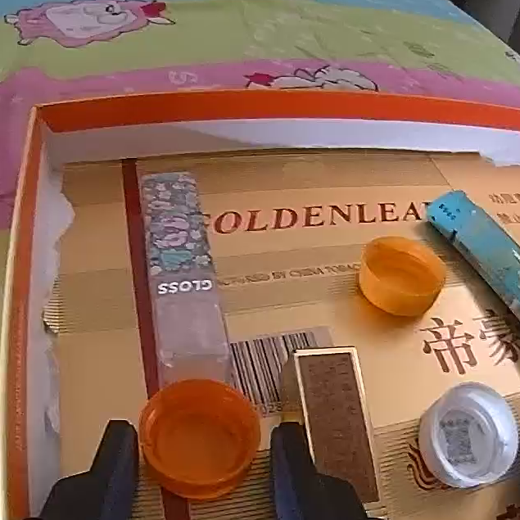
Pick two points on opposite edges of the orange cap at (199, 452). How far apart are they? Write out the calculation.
True size: about 3.1 cm
Endpoints: (199, 378), (199, 502)
Size in pixels = 502 - 378 = 124 px
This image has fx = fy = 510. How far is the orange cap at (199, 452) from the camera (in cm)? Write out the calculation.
Distance = focal length * true size / size in pixels = 510 * 3.1 / 124 = 12.8 cm
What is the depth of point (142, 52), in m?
0.283
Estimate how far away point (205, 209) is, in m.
0.193
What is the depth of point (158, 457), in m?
0.121
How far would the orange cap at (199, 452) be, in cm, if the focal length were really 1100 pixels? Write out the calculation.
Distance = focal length * true size / size in pixels = 1100 * 3.1 / 124 = 27.5 cm
